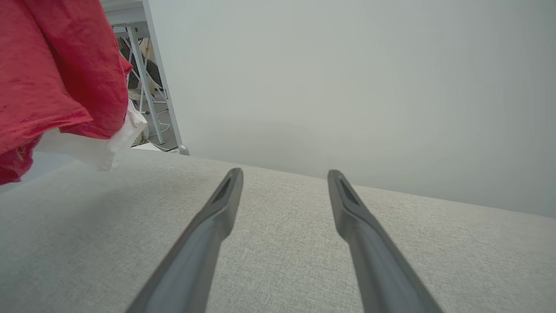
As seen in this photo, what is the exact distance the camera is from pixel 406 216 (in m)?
0.28

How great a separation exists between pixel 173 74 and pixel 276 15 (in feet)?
1.23

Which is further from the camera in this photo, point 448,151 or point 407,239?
point 448,151

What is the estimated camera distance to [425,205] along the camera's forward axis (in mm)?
306

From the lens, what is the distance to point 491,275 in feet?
0.67

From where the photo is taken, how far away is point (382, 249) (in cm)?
6.7

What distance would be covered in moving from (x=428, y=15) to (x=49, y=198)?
2.275 feet

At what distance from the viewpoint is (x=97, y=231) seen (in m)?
0.26

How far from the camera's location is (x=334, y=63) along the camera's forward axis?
44.2 cm

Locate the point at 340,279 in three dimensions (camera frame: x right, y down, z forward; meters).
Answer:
(0.060, 0.116, 0.200)

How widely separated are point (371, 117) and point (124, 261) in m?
0.47

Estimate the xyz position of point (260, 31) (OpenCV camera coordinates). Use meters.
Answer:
(-0.037, -0.283, 0.479)

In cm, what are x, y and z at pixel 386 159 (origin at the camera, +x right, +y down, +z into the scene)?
(24.8, 0.8, 48.0)

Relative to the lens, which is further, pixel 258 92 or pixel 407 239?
pixel 258 92

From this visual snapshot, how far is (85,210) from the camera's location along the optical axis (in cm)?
29.8

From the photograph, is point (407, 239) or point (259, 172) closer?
point (407, 239)

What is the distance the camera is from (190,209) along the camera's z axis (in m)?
0.29

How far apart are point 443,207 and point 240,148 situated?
1.672ft

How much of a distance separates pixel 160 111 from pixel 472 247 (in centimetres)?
223.5

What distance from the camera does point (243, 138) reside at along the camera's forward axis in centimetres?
63.6

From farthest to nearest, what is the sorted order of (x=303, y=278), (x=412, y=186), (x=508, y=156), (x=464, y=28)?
(x=412, y=186) > (x=508, y=156) > (x=464, y=28) > (x=303, y=278)

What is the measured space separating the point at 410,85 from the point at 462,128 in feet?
0.41

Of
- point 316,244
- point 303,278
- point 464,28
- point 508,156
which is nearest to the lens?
point 303,278
